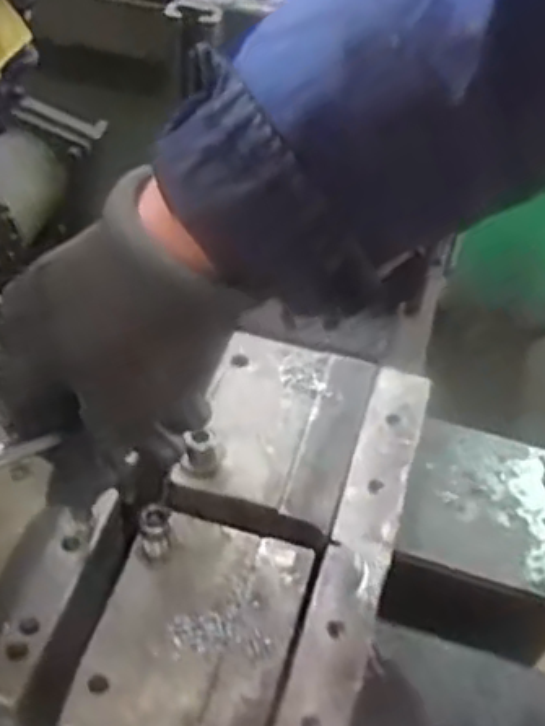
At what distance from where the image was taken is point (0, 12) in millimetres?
307

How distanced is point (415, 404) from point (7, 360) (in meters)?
0.224

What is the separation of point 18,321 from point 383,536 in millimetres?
190

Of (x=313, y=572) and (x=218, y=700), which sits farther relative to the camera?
(x=313, y=572)

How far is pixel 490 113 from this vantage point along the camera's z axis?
0.319 m

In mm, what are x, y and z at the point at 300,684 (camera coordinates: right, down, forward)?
(11, 133, 370)

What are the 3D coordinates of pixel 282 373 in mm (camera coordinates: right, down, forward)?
(4, 7, 486)

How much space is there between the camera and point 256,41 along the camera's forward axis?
310mm

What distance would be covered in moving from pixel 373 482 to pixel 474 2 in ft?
0.724

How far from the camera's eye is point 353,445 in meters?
0.457

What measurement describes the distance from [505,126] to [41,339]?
7.16 inches

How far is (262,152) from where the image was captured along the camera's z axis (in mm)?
303

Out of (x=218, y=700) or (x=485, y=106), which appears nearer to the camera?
(x=485, y=106)

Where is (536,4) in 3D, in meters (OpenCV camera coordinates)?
(0.077, -0.107, 0.296)

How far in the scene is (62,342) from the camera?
0.349 metres

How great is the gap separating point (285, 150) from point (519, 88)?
78 mm

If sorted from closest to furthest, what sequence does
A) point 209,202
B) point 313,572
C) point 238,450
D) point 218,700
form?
1. point 209,202
2. point 218,700
3. point 313,572
4. point 238,450

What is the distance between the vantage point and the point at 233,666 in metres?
0.374

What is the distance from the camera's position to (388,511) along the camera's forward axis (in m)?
0.426

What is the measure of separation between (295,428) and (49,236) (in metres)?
0.779

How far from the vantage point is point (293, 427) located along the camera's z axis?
0.467 m

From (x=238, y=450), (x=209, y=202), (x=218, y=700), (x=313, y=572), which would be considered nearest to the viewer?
(x=209, y=202)
